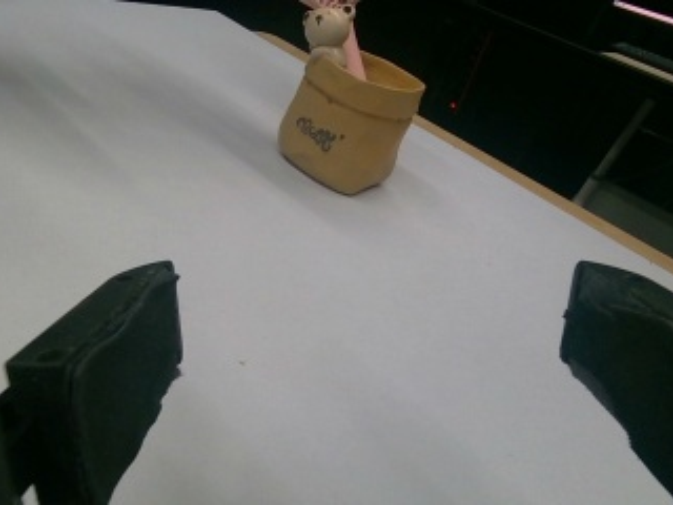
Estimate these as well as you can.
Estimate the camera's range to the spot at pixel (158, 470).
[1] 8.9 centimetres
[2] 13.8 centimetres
[2] 13.8 centimetres
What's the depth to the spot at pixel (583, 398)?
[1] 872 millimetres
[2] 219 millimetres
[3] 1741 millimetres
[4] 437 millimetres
[2] 219 millimetres
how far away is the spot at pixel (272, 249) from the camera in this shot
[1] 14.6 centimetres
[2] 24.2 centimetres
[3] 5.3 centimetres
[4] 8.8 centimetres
[2] 24.2 centimetres
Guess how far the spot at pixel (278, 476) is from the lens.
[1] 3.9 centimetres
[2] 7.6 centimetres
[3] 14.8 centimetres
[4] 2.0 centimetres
[3] 14.8 centimetres
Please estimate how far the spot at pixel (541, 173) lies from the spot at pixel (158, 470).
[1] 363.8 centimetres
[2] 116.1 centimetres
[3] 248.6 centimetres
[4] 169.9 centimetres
[4] 169.9 centimetres
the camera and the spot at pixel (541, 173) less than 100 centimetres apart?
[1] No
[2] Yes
[1] No
